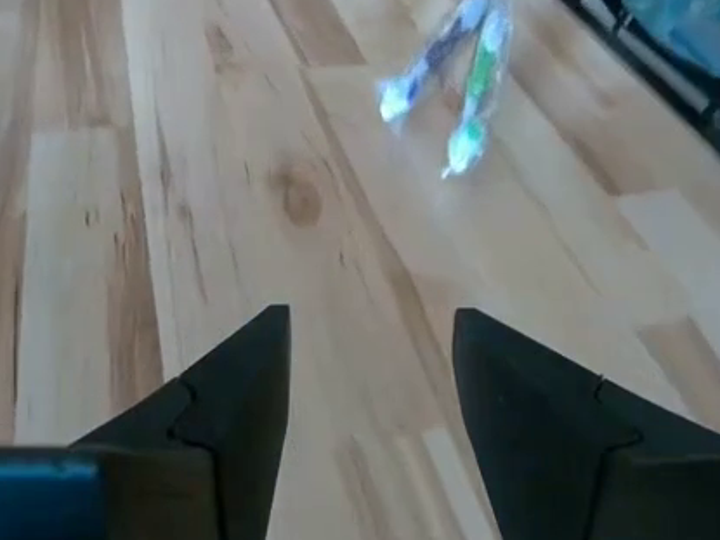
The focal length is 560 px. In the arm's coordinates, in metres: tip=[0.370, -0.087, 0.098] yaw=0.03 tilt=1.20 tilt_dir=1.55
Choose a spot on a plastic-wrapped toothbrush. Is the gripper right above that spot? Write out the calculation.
Plastic-wrapped toothbrush: at (490, 58)
Where the gripper would land: (327, 518)
Error right in the image ≈ 0.092 m
Error up in the image ≈ 0.254 m
Image right, in the arm's axes = (cos(yaw), sin(yaw)) = (cos(0.03), sin(0.03)) = (1.000, 0.030)
Image up, in the arm's axes = (-sin(yaw), cos(yaw)) = (-0.030, 1.000)
Move = error right · image right + error up · image up = 0.092 · (1.000, 0.030) + 0.254 · (-0.030, 1.000) = (0.084, 0.257) m
Target = tip + move = (0.370, -0.087) + (0.084, 0.257) = (0.454, 0.170) m
Distance to move = √(0.084² + 0.257²) = 0.270 m
Lined up (within 0.02 m)? 0.270 ≥ 0.02, so no
